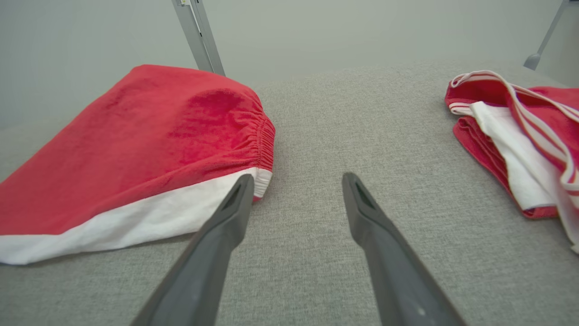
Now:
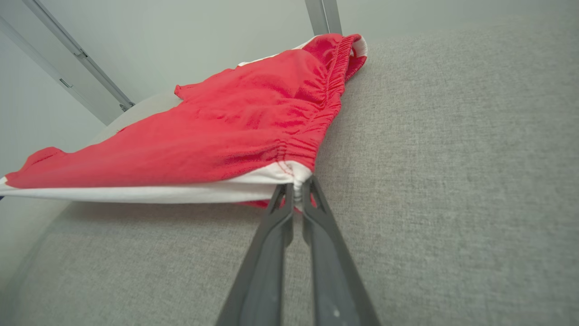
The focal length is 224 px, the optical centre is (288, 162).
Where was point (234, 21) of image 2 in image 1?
[121, 55]
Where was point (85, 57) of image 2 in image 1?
out of view
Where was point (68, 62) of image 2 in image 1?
out of view
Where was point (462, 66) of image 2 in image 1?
[273, 102]
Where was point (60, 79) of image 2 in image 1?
out of view
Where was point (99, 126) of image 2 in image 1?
out of view
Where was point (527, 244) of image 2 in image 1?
[272, 187]
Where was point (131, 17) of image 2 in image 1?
out of view
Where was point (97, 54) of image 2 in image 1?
out of view
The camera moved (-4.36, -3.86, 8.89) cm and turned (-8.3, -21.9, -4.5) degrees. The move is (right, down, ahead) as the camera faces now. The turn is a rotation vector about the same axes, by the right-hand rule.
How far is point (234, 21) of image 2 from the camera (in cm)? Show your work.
In image 1: (121, 55)
Lens distortion: small
Corrected for the turn = (121, 55) rotated by (8.3, 21.9, 4.5) degrees = (230, 27)
Shift in y = 27 - 21 = 6 px, too small to triangulate
Estimated depth: about 62.0 cm
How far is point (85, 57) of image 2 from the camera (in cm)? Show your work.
In image 1: out of view, so can't triangulate
Estimated depth: about 92.4 cm
